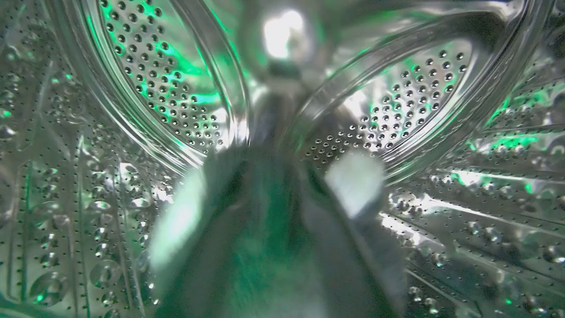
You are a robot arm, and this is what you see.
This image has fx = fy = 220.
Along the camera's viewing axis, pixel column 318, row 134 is 34 centimeters out.
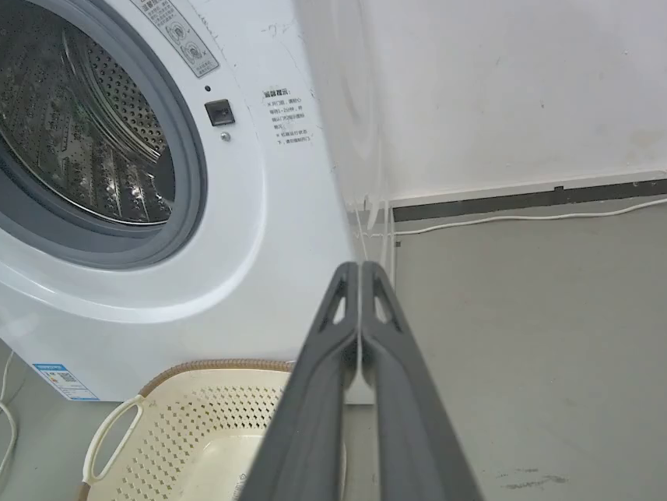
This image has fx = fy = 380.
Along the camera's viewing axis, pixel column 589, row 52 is 70 centimeters out.
